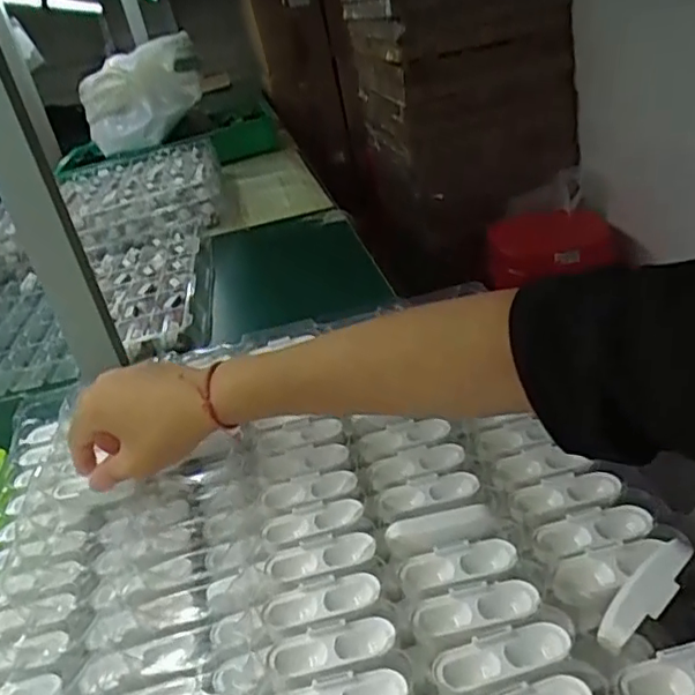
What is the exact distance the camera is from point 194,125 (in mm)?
1746

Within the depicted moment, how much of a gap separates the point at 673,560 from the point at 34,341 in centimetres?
77.3

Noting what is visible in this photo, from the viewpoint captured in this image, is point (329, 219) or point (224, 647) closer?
point (224, 647)

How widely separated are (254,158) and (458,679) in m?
1.505

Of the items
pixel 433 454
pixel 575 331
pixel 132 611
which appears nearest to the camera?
pixel 575 331

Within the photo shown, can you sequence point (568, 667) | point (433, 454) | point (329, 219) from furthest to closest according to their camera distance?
point (329, 219)
point (433, 454)
point (568, 667)

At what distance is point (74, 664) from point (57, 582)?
0.238 ft

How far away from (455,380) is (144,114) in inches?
58.05

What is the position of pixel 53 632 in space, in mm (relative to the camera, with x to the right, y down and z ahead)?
(-179, 174, 418)

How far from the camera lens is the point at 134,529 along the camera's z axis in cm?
47.8

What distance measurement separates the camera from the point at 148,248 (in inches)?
44.36

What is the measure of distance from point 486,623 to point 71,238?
19.18 inches

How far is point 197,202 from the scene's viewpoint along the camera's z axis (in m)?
1.230

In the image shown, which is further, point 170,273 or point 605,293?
point 170,273

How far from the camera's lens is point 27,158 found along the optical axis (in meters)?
0.575

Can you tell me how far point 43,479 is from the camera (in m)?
0.533

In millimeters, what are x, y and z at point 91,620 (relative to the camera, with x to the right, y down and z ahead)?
(-159, 169, 424)

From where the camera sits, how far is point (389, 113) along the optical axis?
206.9cm

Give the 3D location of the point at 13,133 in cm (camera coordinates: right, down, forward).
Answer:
(-27.4, -17.6, 56.1)

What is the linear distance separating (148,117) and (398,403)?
1.447m

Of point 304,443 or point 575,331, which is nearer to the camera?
point 575,331

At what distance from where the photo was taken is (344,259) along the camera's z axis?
1.181m

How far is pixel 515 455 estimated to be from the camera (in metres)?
0.450
